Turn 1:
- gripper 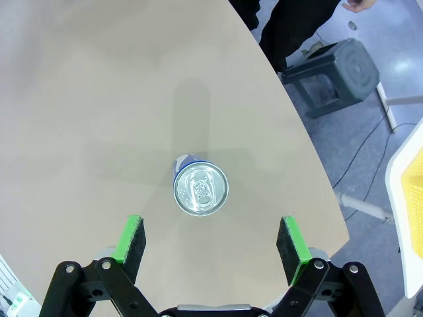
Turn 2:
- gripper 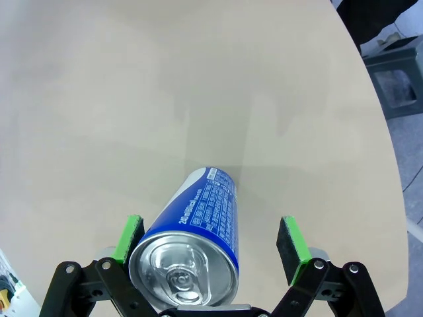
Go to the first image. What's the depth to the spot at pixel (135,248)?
Its depth is about 0.110 m.

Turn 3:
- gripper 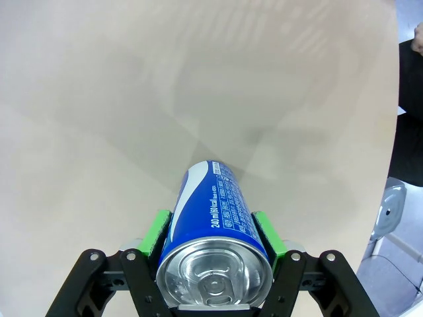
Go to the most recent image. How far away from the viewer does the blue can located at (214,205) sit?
0.121 m from the camera.

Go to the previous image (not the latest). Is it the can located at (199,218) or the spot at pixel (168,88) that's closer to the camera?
The can located at (199,218) sits closer.

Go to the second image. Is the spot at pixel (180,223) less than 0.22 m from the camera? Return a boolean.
True

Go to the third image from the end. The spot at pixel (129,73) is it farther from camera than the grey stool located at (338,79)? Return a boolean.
False

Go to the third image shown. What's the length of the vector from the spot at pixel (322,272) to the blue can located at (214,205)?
That's roughly 0.063 m.

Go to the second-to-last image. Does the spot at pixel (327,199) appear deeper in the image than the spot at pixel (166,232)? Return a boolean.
True

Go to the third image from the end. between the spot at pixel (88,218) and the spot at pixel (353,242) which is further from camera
The spot at pixel (353,242), by depth.

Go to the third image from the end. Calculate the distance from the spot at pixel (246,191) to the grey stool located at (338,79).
About 0.843 m apart.

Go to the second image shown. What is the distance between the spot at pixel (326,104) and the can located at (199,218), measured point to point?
Somewhere around 0.166 m.

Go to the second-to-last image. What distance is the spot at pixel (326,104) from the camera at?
I'd say 0.203 m.

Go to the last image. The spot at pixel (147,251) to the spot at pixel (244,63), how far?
I get 0.171 m.

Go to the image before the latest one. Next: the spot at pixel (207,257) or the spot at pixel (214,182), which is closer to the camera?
It's the spot at pixel (207,257).

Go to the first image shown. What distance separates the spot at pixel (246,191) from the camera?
Estimated at 0.367 m.

